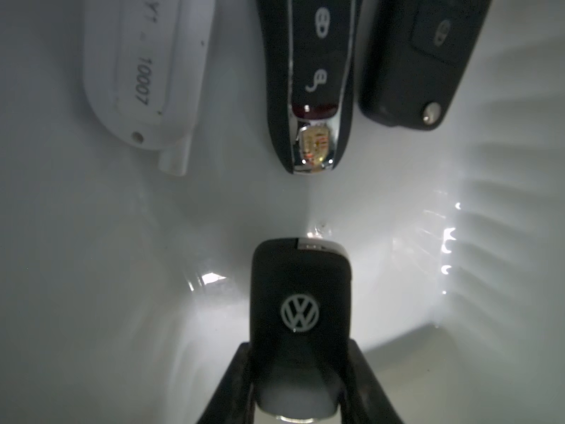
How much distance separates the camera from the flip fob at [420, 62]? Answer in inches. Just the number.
3.0

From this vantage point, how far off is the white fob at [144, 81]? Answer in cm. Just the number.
7.5

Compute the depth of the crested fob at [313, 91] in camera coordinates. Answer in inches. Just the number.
3.0

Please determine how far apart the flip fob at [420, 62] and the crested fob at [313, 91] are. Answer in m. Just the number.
0.037

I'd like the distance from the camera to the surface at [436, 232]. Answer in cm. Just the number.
11.5

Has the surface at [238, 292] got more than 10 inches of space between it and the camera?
no

